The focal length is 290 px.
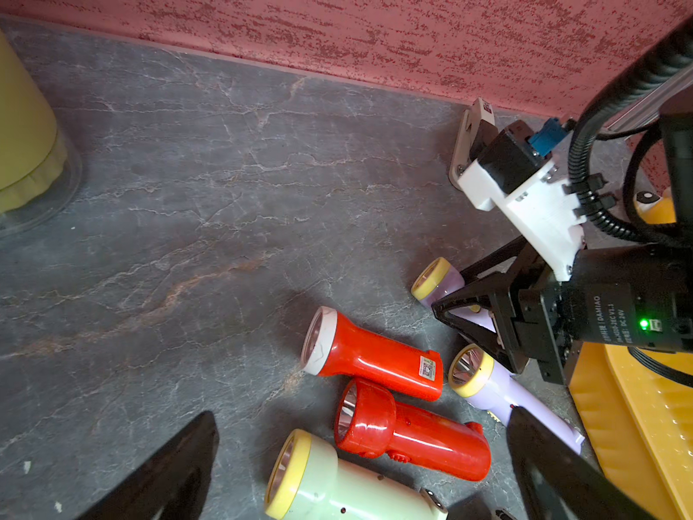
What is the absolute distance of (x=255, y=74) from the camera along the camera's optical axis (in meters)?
0.360

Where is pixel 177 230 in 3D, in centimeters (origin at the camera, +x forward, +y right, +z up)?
(26.0, -14.5, 2.4)

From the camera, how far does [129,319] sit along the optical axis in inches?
8.86

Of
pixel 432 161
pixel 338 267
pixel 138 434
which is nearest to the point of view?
pixel 138 434

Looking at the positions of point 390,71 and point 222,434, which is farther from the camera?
point 390,71

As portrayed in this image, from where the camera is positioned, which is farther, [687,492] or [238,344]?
[687,492]

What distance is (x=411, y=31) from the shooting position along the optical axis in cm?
38.6

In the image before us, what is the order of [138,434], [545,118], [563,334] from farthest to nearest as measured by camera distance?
[545,118]
[138,434]
[563,334]

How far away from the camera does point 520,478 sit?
0.087 meters

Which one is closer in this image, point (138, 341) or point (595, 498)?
point (595, 498)

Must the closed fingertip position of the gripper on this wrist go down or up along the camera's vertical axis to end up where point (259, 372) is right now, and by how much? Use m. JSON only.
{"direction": "down", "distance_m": 0.032}

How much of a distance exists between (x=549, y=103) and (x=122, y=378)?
72.5cm

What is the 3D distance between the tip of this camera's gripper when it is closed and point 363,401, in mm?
116

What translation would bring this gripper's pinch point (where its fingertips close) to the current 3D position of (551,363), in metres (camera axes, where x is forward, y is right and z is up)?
(0.078, 0.121, -0.010)

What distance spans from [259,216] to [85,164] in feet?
0.481

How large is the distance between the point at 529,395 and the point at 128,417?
1.011 feet

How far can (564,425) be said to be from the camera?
0.248m

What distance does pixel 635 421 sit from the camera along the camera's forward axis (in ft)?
0.773

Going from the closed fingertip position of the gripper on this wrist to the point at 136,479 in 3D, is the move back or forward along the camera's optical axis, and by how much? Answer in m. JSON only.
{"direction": "back", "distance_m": 0.025}

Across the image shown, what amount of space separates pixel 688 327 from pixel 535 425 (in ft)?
0.422

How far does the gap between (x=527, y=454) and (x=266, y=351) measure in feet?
0.650

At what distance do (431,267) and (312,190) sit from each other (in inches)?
5.73

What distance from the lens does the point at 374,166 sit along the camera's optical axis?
354 mm

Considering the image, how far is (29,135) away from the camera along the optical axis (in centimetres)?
19.5

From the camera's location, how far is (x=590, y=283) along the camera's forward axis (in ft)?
0.545

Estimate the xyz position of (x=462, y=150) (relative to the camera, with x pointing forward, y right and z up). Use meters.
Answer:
(0.399, 0.162, 0.144)

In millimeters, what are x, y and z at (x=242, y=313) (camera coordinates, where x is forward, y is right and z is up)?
(247, -85, -41)
